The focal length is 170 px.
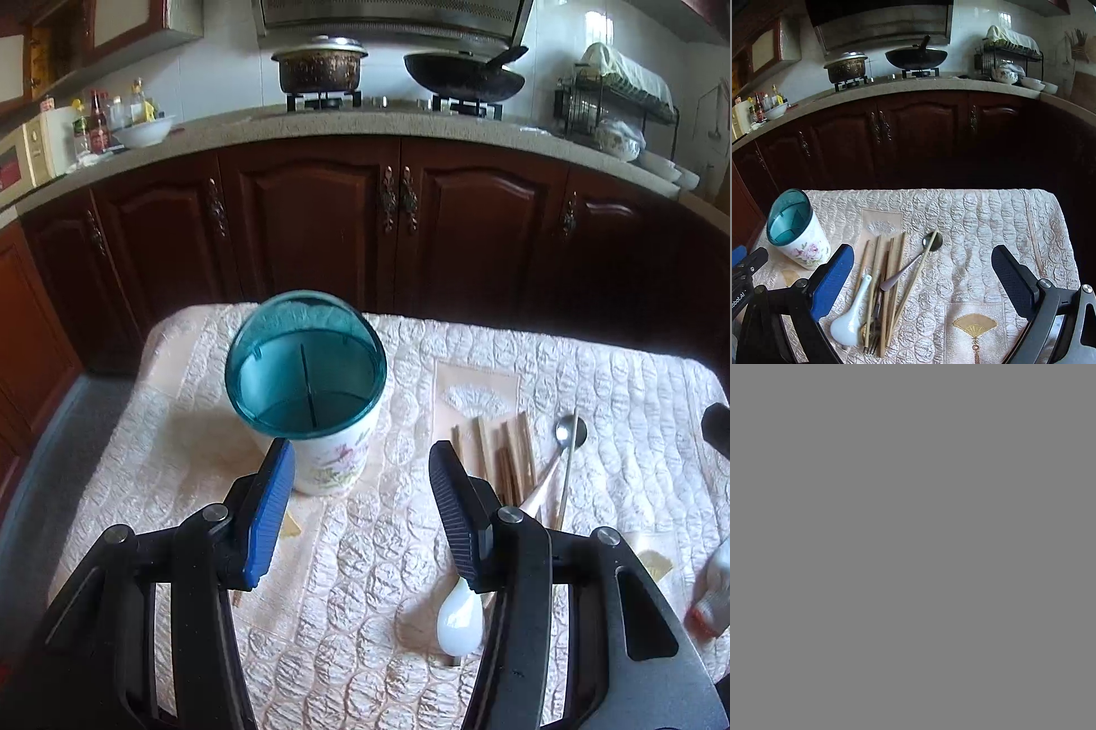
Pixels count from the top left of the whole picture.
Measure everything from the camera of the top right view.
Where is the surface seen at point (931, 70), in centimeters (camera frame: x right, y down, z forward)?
(9.7, -65.4, 85.1)

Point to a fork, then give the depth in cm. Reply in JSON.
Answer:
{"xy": [872, 339], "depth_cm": 18.3}

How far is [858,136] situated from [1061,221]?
0.825 m

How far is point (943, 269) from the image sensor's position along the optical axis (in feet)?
0.940

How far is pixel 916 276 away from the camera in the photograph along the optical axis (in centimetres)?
27.4

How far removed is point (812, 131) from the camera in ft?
2.379

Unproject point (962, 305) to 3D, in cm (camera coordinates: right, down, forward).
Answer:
(7.9, 19.9, 22.0)

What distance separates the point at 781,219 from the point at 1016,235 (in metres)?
0.513

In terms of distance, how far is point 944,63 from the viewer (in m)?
1.024

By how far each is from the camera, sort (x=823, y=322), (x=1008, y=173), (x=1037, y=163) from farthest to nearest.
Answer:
(x=1008, y=173), (x=1037, y=163), (x=823, y=322)

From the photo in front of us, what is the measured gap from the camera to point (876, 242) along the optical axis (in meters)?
0.348

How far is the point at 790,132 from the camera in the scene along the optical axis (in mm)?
711

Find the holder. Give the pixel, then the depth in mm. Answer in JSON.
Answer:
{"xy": [806, 246], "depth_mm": 258}

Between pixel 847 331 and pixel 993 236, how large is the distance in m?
0.336

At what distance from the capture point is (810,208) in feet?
0.917

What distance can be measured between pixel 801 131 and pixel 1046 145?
121.9 centimetres

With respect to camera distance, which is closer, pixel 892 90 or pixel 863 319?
pixel 863 319

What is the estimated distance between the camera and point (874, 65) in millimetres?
1011

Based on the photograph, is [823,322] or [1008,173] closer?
[823,322]
